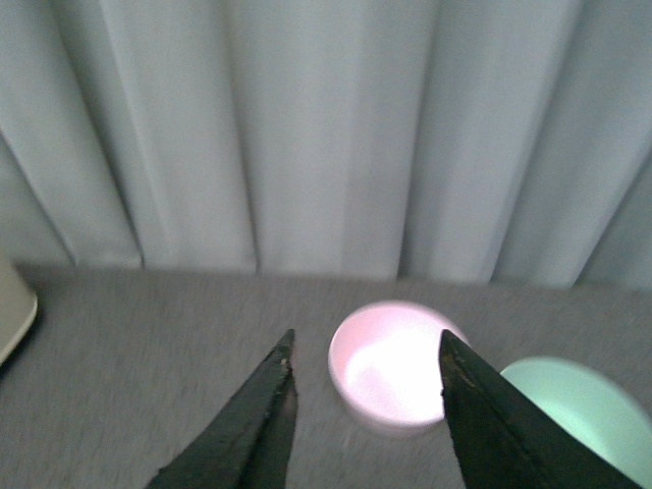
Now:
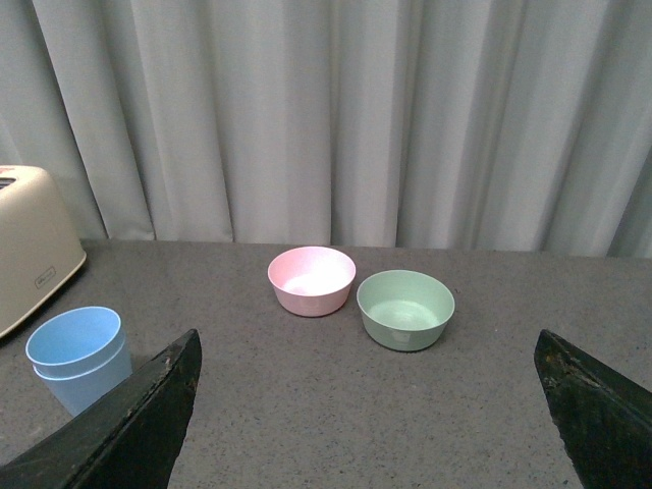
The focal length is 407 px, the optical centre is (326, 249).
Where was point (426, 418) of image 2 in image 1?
out of view
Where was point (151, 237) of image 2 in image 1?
[136, 263]
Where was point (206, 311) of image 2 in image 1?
hidden
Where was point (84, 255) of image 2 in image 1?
[33, 302]
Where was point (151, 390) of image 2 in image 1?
on the gripper
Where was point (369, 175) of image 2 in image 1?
[473, 186]
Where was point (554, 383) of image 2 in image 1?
on the gripper
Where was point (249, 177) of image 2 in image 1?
[284, 184]
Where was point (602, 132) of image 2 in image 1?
out of view
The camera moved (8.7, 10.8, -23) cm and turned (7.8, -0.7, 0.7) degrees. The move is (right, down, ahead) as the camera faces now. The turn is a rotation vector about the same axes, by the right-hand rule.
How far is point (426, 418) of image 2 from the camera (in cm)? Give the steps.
Match in image 1: out of view, so can't triangulate
Estimated depth ≈ 40.4 cm
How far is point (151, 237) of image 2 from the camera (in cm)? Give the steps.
Match in image 1: (136, 263)
Lens distortion: small
Without the rotation = (136, 263) rotated by (-7.8, 0.7, -0.7) degrees = (140, 321)
Parallax in y = 321 - 237 = 84 px
Pixels from centre = 321 - 249 = 72 px
Depth = (focal length × move down - pixels from centre × move ahead) / parallax = (407 × 10.8 - 72 × (-23)) / 84 = (4395.6 - (-1656)) / 84 = 6051.6 / 84 = 72.0 cm
